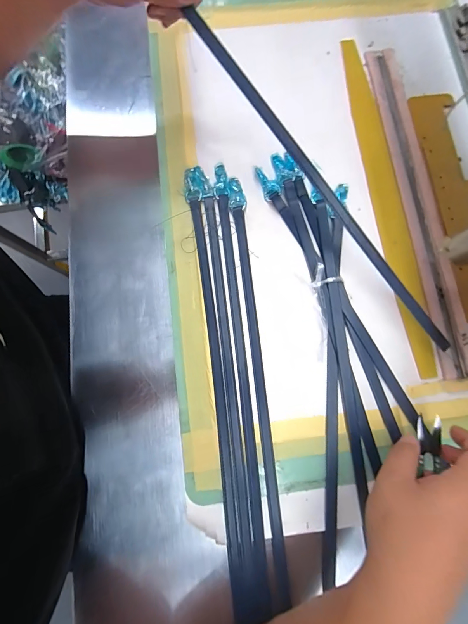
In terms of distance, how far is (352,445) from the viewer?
1.073 ft

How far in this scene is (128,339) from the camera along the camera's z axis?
13.69 inches

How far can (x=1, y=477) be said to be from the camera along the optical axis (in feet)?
0.711

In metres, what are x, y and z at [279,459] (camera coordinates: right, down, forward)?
(0.051, 0.163, 0.326)

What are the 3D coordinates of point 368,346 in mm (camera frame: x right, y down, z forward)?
(160, 41, 344)

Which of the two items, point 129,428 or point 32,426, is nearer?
point 32,426

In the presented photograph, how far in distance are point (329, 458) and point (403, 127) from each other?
1.456 ft

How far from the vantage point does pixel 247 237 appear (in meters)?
0.366

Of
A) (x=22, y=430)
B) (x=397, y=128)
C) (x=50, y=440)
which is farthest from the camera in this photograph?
(x=397, y=128)

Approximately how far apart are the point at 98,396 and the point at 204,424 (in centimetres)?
12.4

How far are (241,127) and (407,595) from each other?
1.654 feet

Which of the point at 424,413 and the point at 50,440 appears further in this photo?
the point at 424,413

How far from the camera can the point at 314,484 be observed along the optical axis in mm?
322

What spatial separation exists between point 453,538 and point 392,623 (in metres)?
0.073

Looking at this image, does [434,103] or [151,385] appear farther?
[434,103]

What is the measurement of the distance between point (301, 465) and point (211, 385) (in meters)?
0.133

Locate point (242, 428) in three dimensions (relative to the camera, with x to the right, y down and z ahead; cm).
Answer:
(1.0, 13.1, 32.8)

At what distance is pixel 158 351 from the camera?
347 millimetres

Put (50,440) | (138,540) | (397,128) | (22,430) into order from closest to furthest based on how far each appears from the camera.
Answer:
(22,430) < (50,440) < (138,540) < (397,128)

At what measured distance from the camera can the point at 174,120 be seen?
39.8 centimetres

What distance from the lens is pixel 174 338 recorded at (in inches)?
13.71

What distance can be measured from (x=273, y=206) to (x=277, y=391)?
23.0 centimetres

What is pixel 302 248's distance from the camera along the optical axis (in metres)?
0.364
